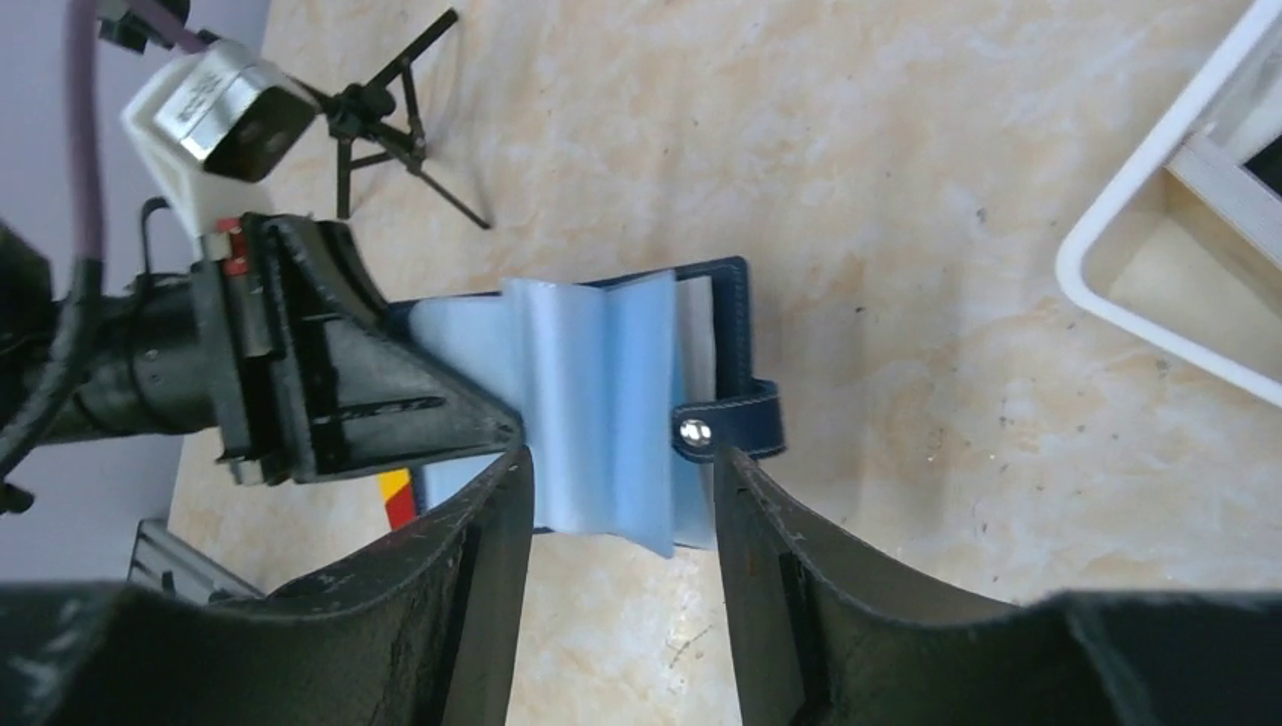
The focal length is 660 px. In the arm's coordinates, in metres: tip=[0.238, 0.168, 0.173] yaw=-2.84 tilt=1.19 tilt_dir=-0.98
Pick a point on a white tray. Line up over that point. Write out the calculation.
White tray: at (1167, 260)
Going straight down, the gripper lands at: (851, 486)
Gap right in the image ≈ 0.118 m
Gap up in the image ≈ 0.073 m
Image right, in the arm's axes = (cos(yaw), sin(yaw)) = (cos(-2.84), sin(-2.84)) = (-0.955, -0.297)
Image up, in the arm's axes = (-sin(yaw), cos(yaw)) = (0.297, -0.955)
Move = gap right * image right + gap up * image up = 0.118 * (-0.955, -0.297) + 0.073 * (0.297, -0.955) = (-0.091, -0.105) m
New position = tip + move = (0.238, 0.168) + (-0.091, -0.105) = (0.147, 0.063) m
Distance to move = sqrt((-0.091)^2 + (-0.105)^2) = 0.139 m
Lined up before moving (within 0.02 m)? 0.139 >= 0.02, so no
